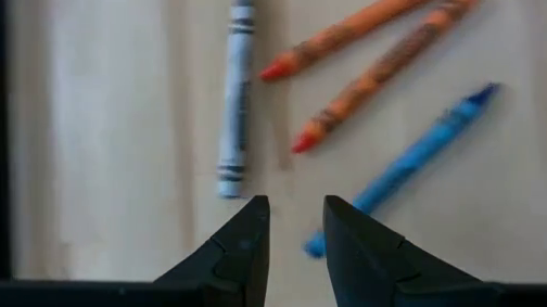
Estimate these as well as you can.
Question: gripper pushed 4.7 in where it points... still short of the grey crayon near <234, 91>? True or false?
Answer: False.

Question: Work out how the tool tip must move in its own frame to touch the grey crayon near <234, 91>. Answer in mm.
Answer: 24 mm to the left, 29 mm up, 48 mm forward.

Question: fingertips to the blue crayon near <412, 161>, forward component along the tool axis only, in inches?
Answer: Around 1.0 in.

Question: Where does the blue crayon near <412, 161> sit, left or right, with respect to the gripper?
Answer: Right.

